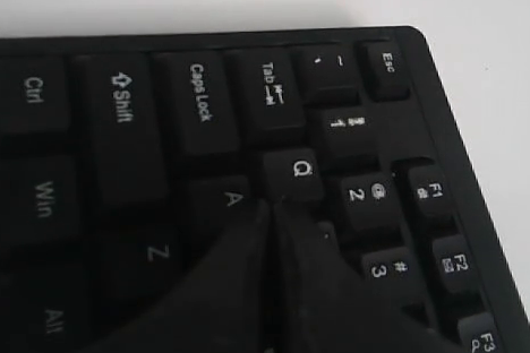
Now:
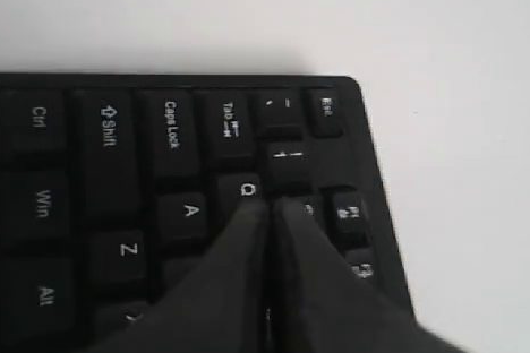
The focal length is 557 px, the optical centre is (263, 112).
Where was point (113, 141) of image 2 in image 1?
[129, 116]
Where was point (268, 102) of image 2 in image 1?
[317, 60]
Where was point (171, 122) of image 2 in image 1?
[199, 90]
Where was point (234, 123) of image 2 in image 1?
[278, 88]
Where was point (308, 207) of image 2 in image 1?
[378, 187]
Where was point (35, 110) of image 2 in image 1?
[29, 81]
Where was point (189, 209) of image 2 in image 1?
[231, 197]
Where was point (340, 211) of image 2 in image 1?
[419, 189]
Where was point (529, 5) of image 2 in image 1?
out of view
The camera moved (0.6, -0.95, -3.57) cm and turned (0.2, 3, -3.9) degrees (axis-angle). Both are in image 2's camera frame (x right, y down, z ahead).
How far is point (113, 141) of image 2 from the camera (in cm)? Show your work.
Match in image 1: (129, 116)
Lens distortion: small
Corrected for the turn = (129, 116) rotated by (-0.2, -3, 3.9) degrees = (98, 108)
Disparity in y = 108 - 141 = -33 px
Pixels from centre = 108 - 112 = -4 px
Depth = (focal length × move down - pixels from centre × move ahead) / disparity = (557 × (-0.95) - (-4) × (-3.57)) / (-33) = (-529.15 - 14.28) / (-33) = -543.43 / (-33) = 16.5 cm
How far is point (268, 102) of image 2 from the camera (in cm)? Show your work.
Match in image 1: (317, 60)
Lens distortion: small
Corrected for the turn = (317, 60) rotated by (-0.2, -3, 3.9) degrees = (291, 65)
Disparity in y = 65 - 102 = -37 px
Pixels from centre = 65 - 112 = -47 px
Depth = (focal length × move down - pixels from centre × move ahead) / disparity = (557 × (-0.95) - (-47) × (-3.57)) / (-37) = (-529.15 - 167.79) / (-37) = -696.94 / (-37) = 18.8 cm
